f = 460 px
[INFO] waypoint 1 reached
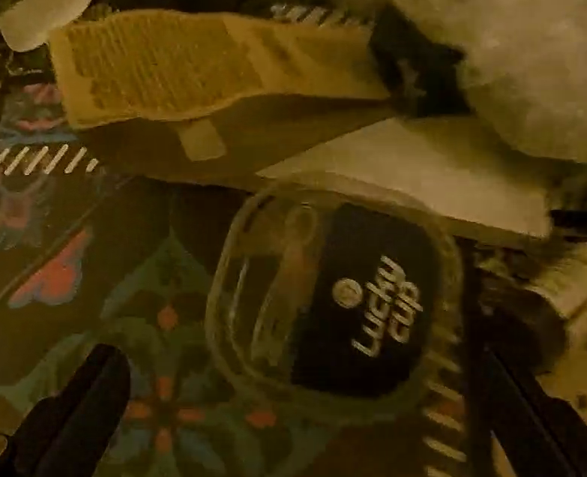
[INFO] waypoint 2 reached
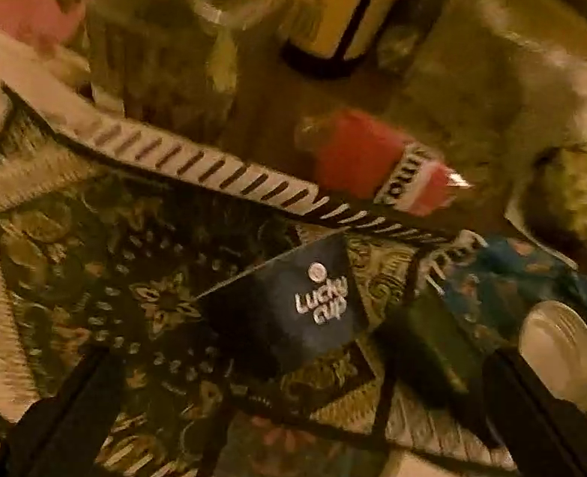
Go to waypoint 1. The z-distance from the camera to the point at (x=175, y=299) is 146 mm.
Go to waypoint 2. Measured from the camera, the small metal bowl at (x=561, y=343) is 247 mm away.
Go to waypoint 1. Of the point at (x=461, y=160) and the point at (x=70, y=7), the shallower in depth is the point at (x=461, y=160).
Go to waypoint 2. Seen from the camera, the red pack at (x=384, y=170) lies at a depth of 219 mm.
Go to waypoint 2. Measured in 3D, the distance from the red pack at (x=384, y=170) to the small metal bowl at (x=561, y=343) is 158 mm.
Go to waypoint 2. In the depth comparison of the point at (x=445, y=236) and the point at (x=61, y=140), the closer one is the point at (x=61, y=140).
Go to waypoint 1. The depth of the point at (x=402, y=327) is 139 mm.
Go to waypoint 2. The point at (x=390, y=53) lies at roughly 322 mm from the camera.
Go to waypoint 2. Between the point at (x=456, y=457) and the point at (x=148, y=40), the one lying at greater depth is the point at (x=456, y=457).
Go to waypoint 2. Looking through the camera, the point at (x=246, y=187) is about 203 mm away.
